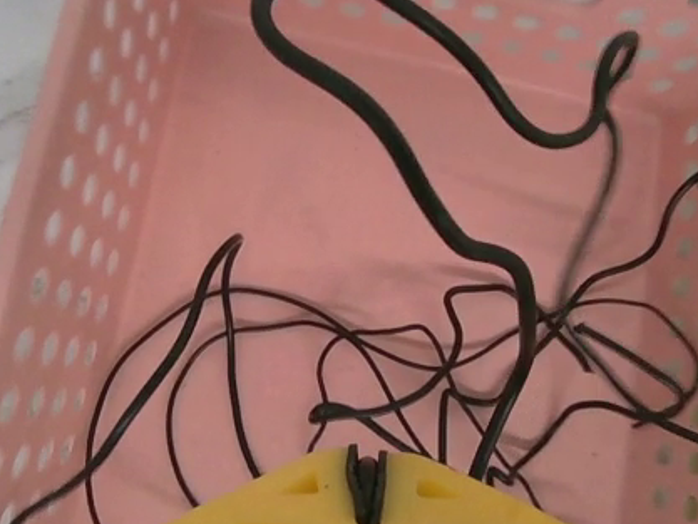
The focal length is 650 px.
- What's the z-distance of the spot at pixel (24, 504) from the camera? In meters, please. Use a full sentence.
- The spot at pixel (24, 504) lies at roughly 0.174 m from the camera.
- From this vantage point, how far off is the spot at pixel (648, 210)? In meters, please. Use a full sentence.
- The z-distance from the camera to the spot at pixel (648, 210) is 0.253 m.
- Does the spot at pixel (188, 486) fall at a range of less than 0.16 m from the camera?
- nope
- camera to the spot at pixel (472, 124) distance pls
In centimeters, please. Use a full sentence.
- Measured from the camera, the spot at pixel (472, 124) is 25.1 cm away.
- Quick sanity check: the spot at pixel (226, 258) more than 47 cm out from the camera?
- nope
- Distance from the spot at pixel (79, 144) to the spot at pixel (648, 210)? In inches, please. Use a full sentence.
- The direct distance between the spot at pixel (648, 210) and the spot at pixel (79, 144) works out to 8.0 in.
